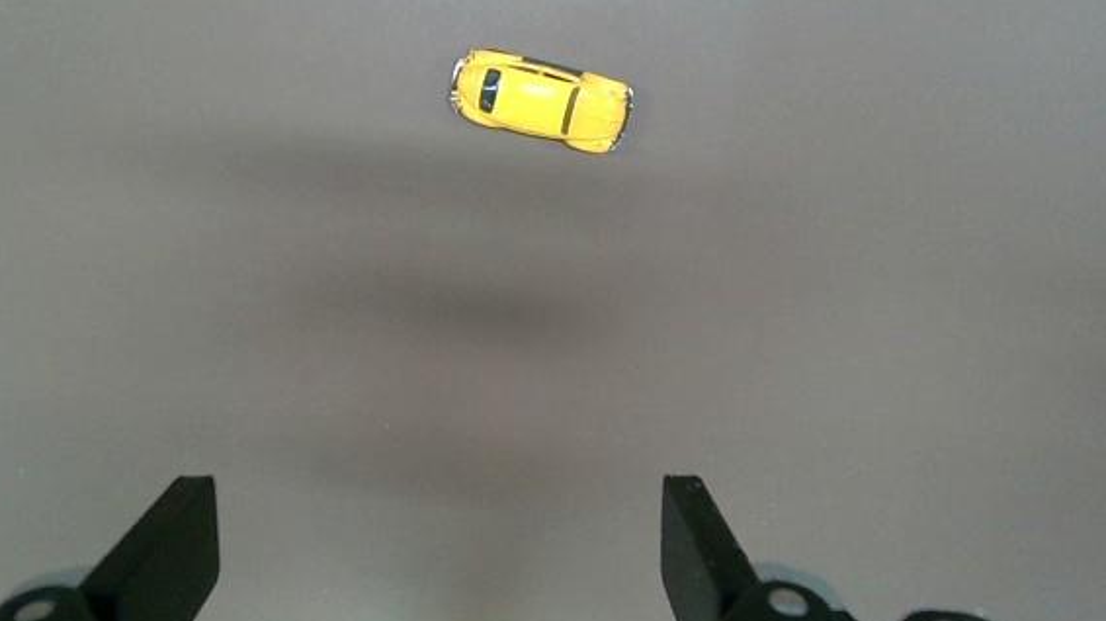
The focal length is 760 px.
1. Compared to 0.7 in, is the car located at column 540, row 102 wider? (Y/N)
Y
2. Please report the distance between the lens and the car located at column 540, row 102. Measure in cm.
45.0 cm
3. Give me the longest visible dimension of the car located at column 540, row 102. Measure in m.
0.111 m
